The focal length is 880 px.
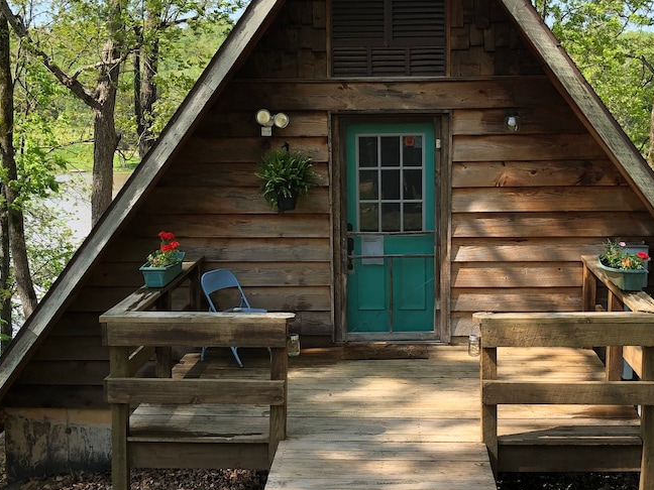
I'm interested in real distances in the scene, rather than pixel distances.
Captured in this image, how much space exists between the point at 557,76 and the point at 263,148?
107 inches

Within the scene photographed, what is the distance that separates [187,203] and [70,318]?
140 cm

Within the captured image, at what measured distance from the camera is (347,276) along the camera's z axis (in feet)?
26.5

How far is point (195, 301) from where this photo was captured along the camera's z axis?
7.95m

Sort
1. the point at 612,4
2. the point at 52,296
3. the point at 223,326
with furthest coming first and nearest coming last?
the point at 612,4 → the point at 52,296 → the point at 223,326

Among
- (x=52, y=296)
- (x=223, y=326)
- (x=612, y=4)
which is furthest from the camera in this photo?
(x=612, y=4)

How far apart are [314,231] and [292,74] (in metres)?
1.40

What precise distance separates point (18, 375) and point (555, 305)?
465 centimetres

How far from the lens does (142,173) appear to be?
22.3 ft

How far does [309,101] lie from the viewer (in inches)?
306

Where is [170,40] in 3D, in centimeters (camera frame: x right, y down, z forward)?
(-290, -379, 1663)

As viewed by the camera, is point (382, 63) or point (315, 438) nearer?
point (315, 438)

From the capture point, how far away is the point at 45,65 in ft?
49.3

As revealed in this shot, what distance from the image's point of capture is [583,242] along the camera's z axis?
301 inches

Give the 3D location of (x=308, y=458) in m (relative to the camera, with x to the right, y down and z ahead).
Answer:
(-0.12, 1.41, 5.80)

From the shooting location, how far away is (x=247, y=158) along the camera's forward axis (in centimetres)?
787

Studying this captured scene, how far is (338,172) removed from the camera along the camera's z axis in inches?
311

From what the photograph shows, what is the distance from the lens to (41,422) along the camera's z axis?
25.8ft

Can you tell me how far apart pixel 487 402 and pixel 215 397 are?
181cm

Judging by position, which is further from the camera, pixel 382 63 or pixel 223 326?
pixel 382 63

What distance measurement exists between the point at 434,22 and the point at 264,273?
2.68m

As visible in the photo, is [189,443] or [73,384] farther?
[73,384]

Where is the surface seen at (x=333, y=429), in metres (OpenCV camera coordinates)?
(0.05, 1.31, 6.23)
